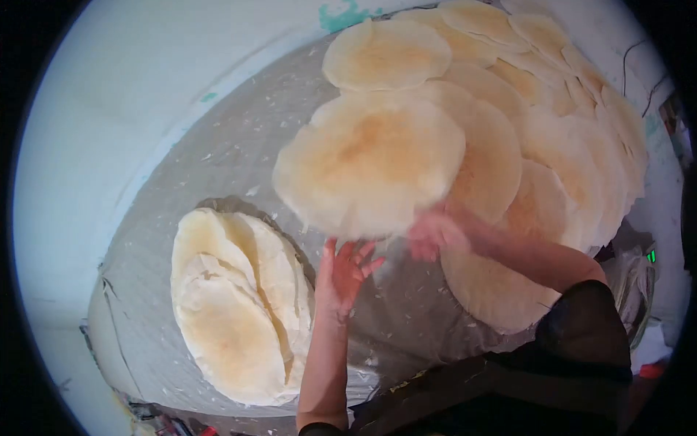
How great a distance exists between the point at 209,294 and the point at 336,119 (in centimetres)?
51.9

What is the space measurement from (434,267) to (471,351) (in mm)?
206

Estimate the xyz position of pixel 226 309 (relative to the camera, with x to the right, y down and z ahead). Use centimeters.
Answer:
(-28.8, 21.3, 44.0)

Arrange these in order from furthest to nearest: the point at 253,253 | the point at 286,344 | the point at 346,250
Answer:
the point at 253,253 → the point at 286,344 → the point at 346,250

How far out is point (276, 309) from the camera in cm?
42.9

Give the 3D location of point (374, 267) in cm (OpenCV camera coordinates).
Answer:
(4.3, 8.3, 36.9)

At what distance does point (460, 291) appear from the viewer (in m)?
0.381

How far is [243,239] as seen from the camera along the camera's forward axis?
18.80 inches

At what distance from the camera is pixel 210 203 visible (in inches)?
21.31

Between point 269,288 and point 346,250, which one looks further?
point 269,288

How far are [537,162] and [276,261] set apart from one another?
2.009ft

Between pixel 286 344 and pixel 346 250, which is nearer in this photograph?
pixel 346 250

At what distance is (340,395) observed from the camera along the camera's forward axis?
10.95 inches

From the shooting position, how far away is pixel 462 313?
0.367 m

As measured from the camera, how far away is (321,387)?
0.873 ft

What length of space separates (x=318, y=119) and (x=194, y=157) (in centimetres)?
44.9

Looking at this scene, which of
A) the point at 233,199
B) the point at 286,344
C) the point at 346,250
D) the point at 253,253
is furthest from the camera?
the point at 233,199

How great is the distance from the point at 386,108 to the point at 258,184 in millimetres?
350

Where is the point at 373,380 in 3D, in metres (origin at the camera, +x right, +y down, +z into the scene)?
(0.049, 0.341, 0.381)

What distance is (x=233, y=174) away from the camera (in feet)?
1.776

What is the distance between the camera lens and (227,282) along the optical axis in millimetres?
448

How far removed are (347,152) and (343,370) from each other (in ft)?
1.254

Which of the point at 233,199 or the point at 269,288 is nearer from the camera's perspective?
the point at 269,288
